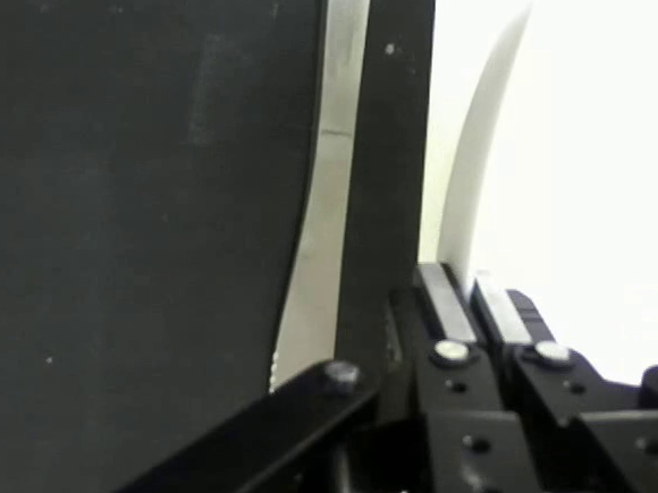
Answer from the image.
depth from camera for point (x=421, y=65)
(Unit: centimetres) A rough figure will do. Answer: around 22 centimetres
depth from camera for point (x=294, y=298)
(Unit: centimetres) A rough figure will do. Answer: around 19 centimetres
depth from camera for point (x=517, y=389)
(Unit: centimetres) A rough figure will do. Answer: around 13 centimetres
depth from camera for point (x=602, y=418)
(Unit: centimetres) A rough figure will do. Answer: around 10 centimetres
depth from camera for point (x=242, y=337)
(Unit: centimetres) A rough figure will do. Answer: around 18 centimetres
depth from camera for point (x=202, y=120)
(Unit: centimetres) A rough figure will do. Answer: around 17 centimetres
